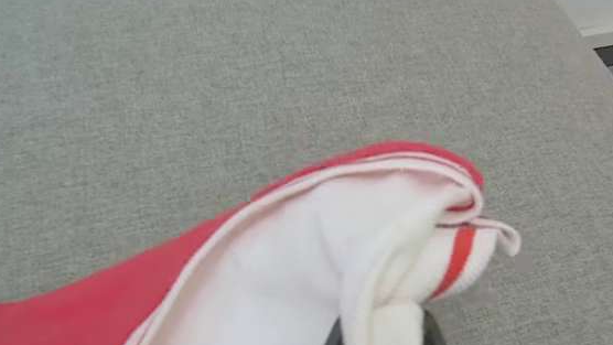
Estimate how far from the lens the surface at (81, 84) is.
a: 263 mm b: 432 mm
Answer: a
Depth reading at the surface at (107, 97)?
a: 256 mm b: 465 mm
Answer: a
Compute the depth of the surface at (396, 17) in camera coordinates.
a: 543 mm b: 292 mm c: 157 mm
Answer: b
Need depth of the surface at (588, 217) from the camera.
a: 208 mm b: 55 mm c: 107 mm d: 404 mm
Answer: a
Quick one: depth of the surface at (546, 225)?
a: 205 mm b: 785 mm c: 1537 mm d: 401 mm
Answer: a
